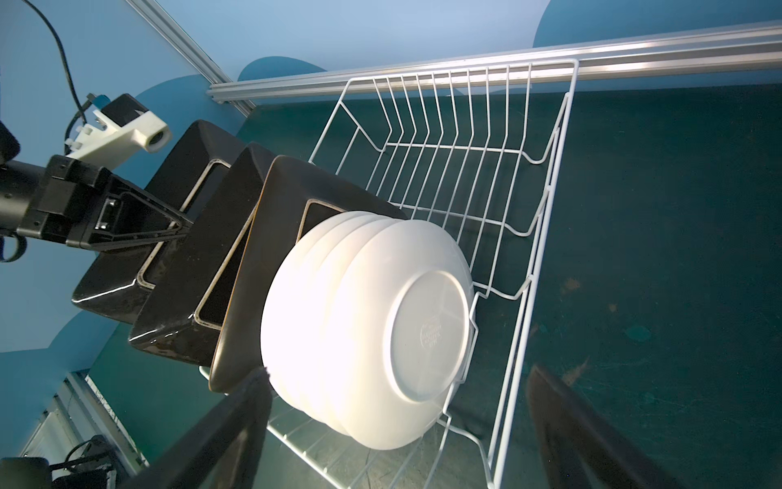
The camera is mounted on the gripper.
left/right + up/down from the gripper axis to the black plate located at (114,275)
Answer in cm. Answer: 32.1 cm to the left and 9.8 cm down
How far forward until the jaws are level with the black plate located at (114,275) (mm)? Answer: around 193 mm
